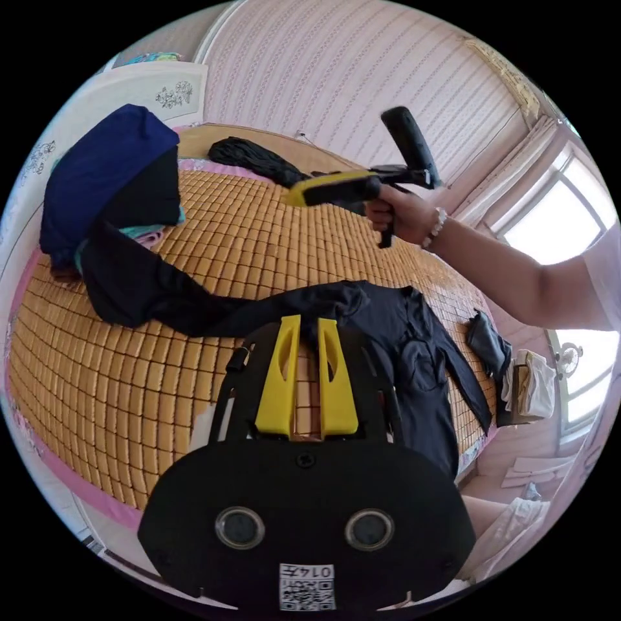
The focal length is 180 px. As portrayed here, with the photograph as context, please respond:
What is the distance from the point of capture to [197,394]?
20.8 centimetres

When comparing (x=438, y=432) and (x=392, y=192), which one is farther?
(x=438, y=432)

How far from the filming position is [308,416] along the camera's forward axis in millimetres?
257

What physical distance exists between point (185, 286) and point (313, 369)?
0.252m

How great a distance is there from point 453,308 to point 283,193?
0.799m

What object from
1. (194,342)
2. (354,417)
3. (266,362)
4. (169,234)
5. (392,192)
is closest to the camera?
(354,417)

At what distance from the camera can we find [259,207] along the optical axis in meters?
0.436

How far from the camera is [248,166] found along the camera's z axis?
0.525 m

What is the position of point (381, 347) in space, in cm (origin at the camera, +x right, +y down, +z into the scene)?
(14.3, 6.5, 36.5)

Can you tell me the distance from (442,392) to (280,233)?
57.8 cm

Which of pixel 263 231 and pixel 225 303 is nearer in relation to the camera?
pixel 225 303

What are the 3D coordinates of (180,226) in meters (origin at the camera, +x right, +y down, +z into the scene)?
(-0.300, -0.204, 0.315)

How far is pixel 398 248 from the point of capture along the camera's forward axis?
0.651 m

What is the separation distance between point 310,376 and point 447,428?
40.3 centimetres

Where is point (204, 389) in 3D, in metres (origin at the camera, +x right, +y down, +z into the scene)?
(-0.152, 0.101, 0.215)

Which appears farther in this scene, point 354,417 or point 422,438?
point 422,438

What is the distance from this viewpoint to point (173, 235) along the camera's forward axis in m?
0.298

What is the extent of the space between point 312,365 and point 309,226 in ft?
1.265

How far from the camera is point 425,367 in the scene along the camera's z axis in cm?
39.1

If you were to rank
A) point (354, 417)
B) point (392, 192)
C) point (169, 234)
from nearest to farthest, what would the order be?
point (354, 417) < point (392, 192) < point (169, 234)

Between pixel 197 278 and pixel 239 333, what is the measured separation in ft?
0.436

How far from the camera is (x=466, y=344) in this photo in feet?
1.870

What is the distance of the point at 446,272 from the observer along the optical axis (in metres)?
0.805
